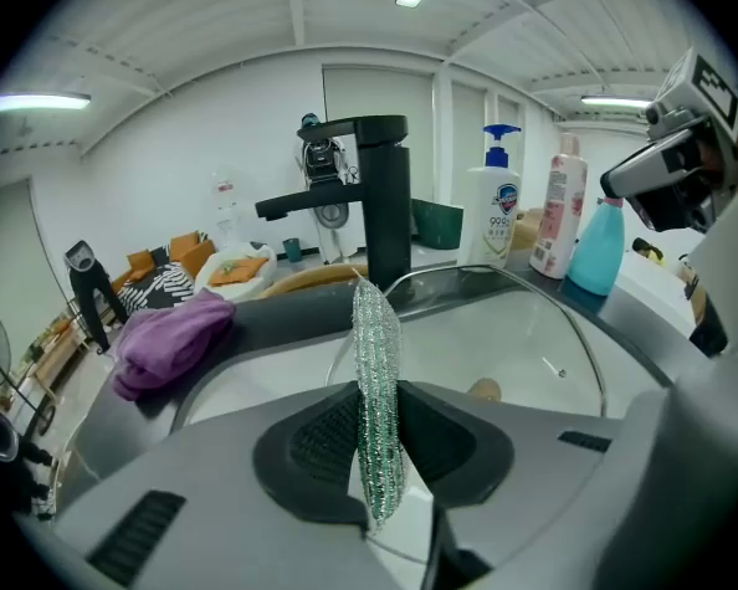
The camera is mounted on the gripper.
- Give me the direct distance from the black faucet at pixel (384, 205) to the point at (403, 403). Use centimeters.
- about 15.6 cm
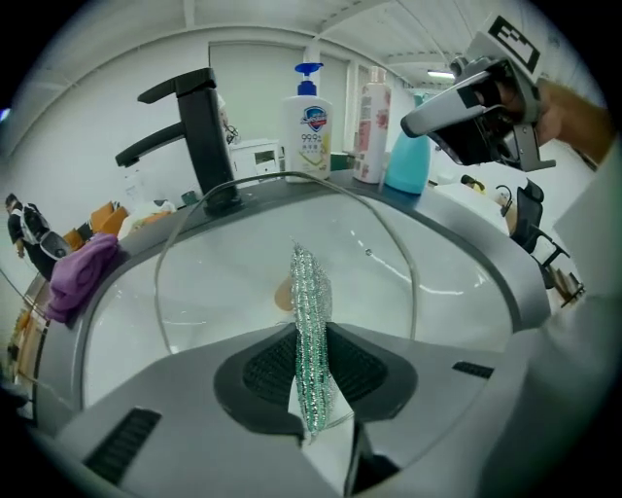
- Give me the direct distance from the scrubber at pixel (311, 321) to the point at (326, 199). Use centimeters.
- about 19.5 cm
